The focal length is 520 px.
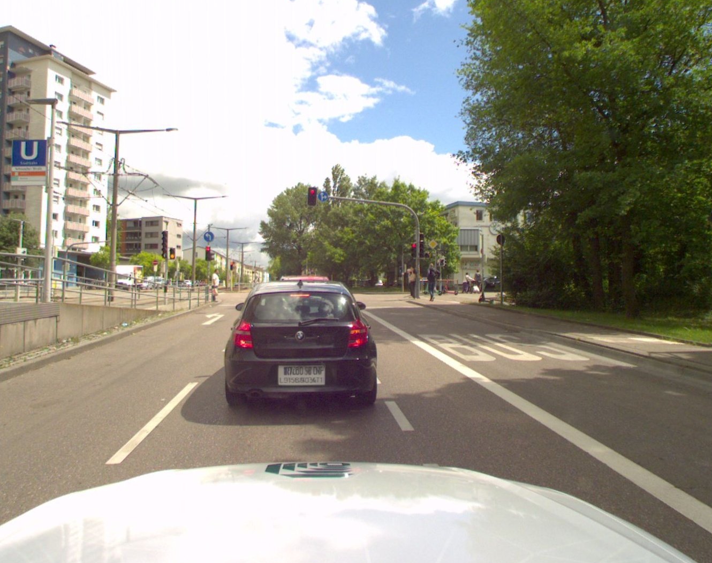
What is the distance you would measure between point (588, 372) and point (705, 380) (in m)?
1.39

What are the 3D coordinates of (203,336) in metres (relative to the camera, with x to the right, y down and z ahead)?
(-3.72, 1.29, 12.21)

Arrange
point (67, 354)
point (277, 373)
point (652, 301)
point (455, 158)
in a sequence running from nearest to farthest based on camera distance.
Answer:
point (277, 373) → point (67, 354) → point (455, 158) → point (652, 301)

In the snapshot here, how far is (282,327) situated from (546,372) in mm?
4589

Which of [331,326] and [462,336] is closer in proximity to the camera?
[331,326]

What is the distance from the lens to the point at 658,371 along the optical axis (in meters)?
8.47

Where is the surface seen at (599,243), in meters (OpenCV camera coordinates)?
(9.43, -1.51, 21.60)

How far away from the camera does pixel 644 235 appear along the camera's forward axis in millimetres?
15798

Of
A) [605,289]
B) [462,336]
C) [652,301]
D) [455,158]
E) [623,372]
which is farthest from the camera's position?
[605,289]

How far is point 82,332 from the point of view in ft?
35.7

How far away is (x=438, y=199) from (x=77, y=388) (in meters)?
54.6

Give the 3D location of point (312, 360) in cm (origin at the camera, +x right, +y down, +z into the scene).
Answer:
(-48, 81, 540)

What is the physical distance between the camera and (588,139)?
15942mm

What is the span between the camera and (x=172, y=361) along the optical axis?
868cm

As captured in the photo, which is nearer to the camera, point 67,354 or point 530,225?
point 67,354

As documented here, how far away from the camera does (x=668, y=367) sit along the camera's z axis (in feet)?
27.6

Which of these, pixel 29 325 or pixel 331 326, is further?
pixel 29 325

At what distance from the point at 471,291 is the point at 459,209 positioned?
92.9ft

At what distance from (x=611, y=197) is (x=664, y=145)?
7.26ft

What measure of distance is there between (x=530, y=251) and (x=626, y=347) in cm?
1252

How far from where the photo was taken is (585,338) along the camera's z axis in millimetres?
10917

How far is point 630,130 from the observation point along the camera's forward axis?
16.5 m

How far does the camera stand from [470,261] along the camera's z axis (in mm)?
65157
